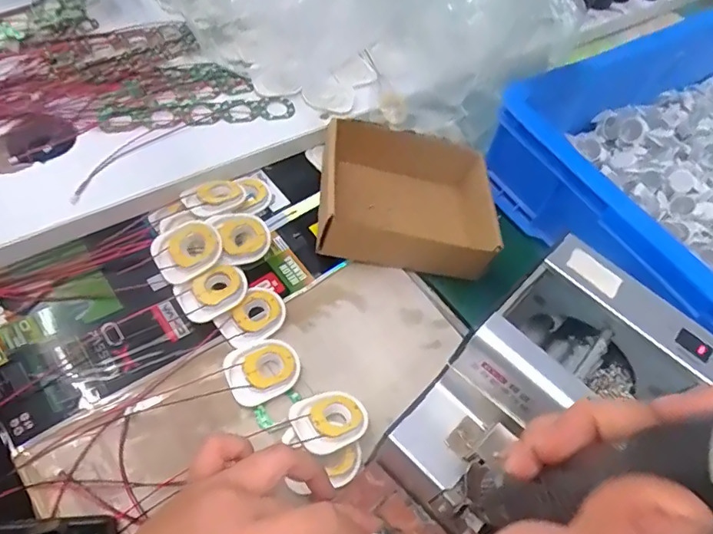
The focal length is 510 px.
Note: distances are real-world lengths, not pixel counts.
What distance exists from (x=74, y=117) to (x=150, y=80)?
0.089m

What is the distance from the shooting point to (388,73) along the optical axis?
620 mm

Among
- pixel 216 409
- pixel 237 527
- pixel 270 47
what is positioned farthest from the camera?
pixel 270 47

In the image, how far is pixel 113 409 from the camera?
375mm

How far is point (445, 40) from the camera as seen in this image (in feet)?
2.027

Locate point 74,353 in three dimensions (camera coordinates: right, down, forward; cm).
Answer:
(-21.9, 6.7, 39.6)

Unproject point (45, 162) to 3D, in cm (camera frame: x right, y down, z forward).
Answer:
(-27.8, -9.4, 45.8)

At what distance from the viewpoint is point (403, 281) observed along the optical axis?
0.476m

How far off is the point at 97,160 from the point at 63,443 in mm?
254

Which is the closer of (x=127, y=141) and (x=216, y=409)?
(x=216, y=409)

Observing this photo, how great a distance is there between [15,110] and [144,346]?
280mm

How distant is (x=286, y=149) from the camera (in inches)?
21.19

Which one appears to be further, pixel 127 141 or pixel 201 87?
pixel 201 87

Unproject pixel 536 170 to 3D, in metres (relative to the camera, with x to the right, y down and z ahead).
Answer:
(0.176, -0.094, 0.501)

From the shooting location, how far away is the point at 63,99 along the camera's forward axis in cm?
50.0

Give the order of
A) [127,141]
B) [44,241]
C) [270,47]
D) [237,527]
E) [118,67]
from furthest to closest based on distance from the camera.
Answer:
[270,47] > [118,67] > [127,141] > [44,241] > [237,527]

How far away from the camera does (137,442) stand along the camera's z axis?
0.375 metres

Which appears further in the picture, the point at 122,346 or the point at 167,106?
the point at 167,106

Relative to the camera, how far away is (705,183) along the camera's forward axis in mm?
572

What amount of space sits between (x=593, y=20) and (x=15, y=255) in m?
0.810

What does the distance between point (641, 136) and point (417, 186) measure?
275 millimetres

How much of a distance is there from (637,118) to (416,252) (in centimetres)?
34.0

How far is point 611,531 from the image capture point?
12.5 centimetres
